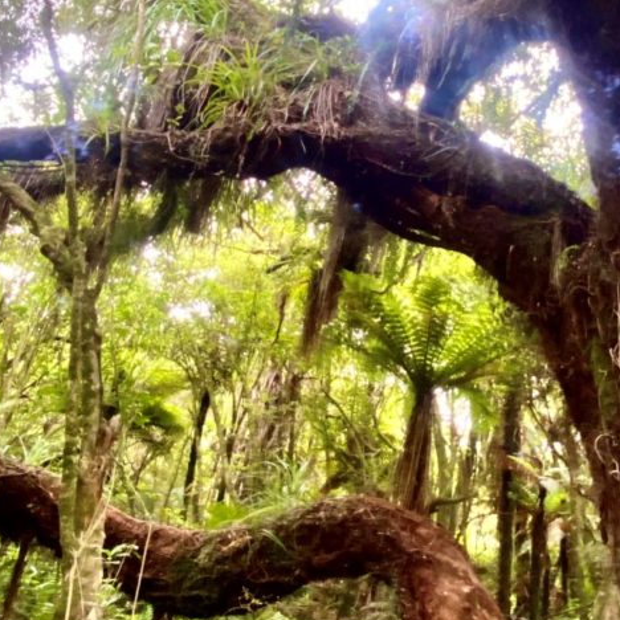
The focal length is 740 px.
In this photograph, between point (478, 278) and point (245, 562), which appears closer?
point (245, 562)

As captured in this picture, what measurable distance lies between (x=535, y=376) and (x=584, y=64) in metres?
1.70

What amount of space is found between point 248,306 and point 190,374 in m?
0.98

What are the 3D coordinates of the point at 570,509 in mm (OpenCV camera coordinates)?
(2036, 1536, 5764)

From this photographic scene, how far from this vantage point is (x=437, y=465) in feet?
20.4

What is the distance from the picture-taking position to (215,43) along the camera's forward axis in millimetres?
3486

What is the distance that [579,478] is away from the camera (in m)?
3.70

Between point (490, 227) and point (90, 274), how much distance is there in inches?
63.7

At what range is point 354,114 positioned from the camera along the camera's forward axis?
3266 mm

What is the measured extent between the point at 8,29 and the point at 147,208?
1.34 m

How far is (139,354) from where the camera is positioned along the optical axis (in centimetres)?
738

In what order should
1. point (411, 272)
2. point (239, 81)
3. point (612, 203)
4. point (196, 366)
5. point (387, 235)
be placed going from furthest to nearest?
point (196, 366) → point (411, 272) → point (387, 235) → point (239, 81) → point (612, 203)

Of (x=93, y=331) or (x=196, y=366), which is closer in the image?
(x=93, y=331)

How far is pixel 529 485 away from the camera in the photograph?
20.1 ft

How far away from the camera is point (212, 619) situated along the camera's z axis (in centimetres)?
382

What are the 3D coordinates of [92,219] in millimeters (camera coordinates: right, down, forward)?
(-1082, -467, 3799)

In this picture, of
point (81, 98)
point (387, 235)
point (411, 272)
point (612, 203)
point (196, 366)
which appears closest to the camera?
point (612, 203)

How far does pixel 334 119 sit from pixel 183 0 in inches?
37.8

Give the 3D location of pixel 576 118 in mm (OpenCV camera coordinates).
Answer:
(1527, -1097, 4060)

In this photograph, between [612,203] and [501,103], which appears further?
[501,103]

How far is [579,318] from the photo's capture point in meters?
2.55

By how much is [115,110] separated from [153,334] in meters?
3.55

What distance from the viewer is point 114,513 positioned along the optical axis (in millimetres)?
3732
